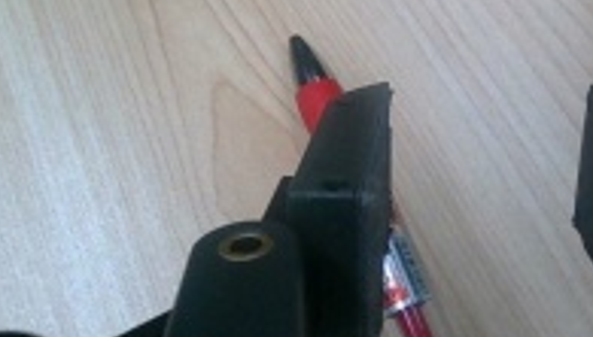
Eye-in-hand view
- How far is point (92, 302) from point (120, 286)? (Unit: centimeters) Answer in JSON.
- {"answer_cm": 0.6}
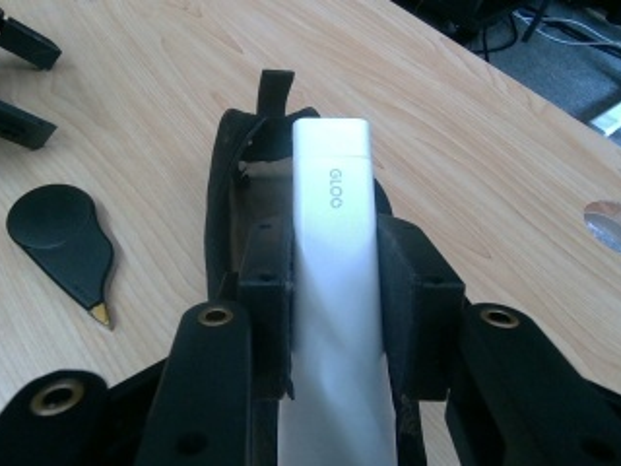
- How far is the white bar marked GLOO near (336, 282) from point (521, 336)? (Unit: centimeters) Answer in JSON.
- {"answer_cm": 3.9}
